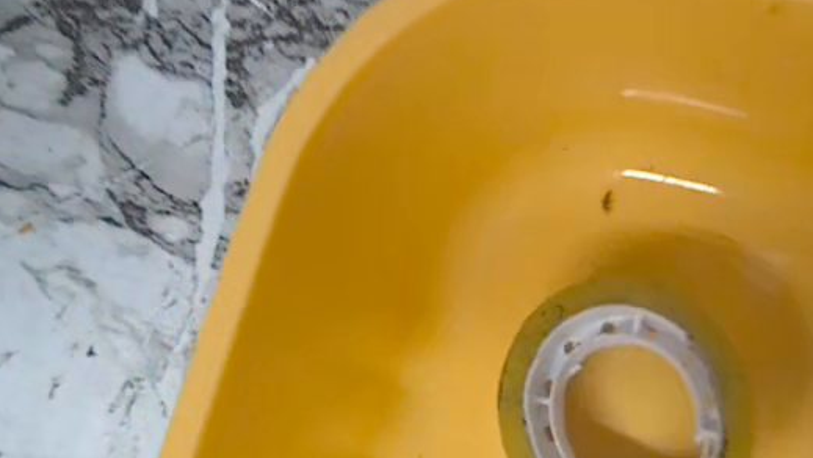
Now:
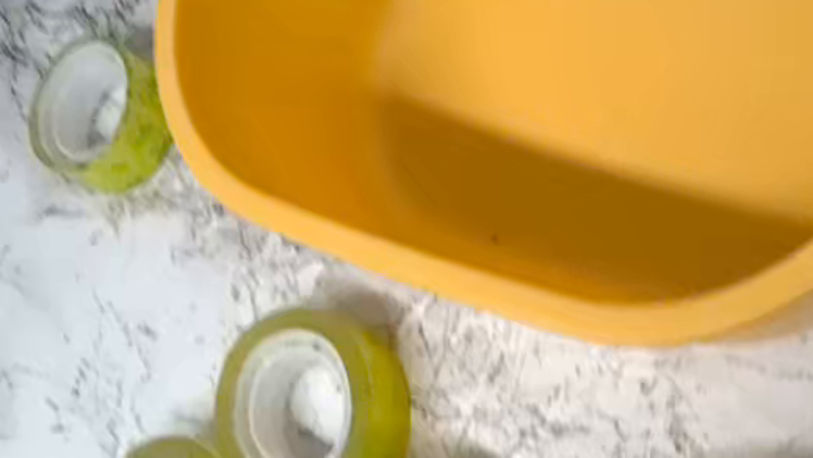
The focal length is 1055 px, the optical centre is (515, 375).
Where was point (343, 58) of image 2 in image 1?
out of view
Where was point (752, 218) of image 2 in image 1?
out of view
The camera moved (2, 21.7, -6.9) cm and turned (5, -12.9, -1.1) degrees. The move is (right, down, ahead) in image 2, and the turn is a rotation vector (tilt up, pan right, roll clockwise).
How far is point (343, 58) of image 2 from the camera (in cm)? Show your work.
In image 1: out of view, so can't triangulate
Estimated depth: about 26.9 cm
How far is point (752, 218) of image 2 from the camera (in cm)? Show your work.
In image 1: out of view, so can't triangulate
Estimated depth: about 22.9 cm
